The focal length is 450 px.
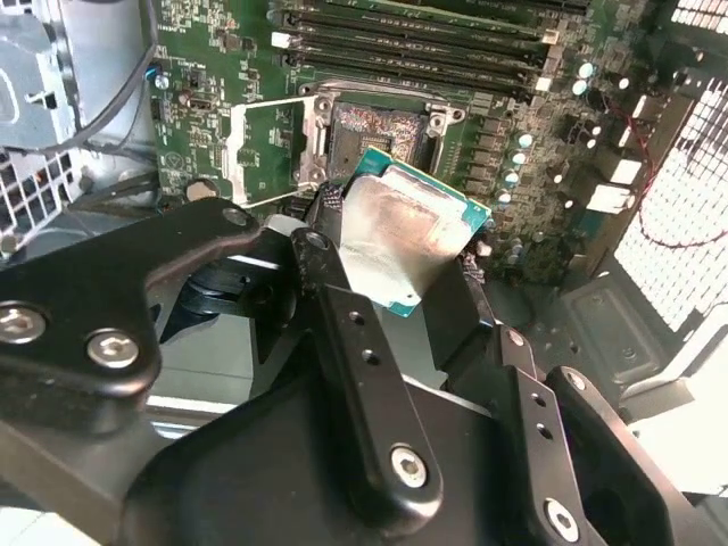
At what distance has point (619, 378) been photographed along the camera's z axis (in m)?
0.237

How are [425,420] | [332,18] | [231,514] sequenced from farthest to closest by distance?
[332,18], [425,420], [231,514]

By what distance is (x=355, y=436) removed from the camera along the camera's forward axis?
0.208 feet

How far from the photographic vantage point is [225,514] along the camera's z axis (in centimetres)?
5.2

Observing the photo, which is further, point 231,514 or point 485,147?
point 485,147

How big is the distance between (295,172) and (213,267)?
215 millimetres

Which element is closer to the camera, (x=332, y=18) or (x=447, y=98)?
(x=332, y=18)

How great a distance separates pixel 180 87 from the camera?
273 millimetres

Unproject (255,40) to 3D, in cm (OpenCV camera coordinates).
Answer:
(-6.1, -13.2, 25.7)

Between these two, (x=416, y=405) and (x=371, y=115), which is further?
(x=371, y=115)

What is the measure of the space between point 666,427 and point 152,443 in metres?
0.246

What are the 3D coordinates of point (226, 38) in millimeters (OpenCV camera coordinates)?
(-77, -134, 257)

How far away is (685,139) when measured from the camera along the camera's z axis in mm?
242

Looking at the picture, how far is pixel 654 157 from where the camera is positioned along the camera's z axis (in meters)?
0.262

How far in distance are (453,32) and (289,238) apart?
19.6 centimetres

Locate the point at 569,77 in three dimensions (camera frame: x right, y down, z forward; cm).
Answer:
(12.2, -11.4, 26.4)

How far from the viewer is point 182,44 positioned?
25.9cm

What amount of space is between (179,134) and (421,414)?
10.66 inches

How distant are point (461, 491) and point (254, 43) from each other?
26.2cm

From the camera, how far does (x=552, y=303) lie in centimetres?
31.1

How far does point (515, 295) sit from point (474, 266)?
0.203 m

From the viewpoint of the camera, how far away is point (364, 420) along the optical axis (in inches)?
2.55

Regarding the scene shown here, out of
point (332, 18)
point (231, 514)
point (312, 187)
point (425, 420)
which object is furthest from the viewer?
point (312, 187)
